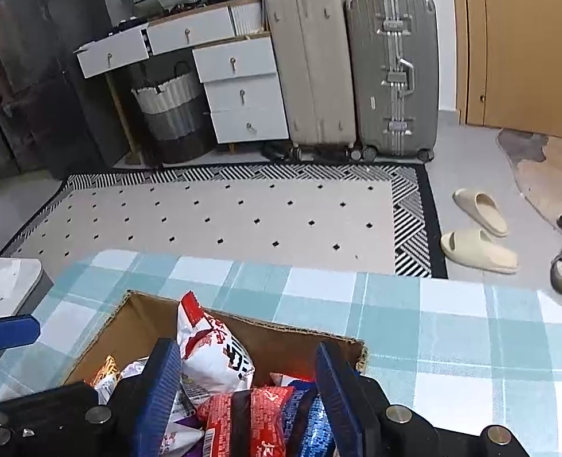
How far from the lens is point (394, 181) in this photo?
4.565 feet

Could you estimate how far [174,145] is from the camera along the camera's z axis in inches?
67.54

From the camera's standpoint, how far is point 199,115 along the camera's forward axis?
170.2 centimetres

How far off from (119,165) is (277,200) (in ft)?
3.62

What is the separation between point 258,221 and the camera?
1.32 m

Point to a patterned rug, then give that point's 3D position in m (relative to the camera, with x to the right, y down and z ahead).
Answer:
[231, 214], at (-0.192, -0.054, 1.372)

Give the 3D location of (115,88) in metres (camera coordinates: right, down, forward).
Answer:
(-0.853, -0.765, 1.615)

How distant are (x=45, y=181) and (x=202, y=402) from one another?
2.48 metres

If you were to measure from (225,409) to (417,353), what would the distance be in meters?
0.20

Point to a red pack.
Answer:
[254,450]

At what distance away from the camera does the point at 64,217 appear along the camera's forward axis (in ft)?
5.25

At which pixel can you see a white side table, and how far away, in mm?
(2, 283), 606 mm

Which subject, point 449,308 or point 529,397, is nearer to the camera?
point 529,397

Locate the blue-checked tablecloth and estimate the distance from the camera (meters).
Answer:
(461, 352), 0.289 meters

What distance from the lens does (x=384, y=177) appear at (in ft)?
4.68

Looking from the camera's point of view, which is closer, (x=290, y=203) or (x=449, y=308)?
(x=449, y=308)

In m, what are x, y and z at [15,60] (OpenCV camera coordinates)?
(-1.537, -1.065, 1.484)

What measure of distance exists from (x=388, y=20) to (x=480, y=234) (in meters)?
0.84

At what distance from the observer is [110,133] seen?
182.7cm

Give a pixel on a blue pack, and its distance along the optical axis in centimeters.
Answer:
[311,433], 16.5 centimeters

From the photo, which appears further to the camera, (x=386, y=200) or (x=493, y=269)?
(x=386, y=200)

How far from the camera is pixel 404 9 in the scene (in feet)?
3.58

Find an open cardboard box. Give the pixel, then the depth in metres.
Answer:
(139, 318), 0.269 metres
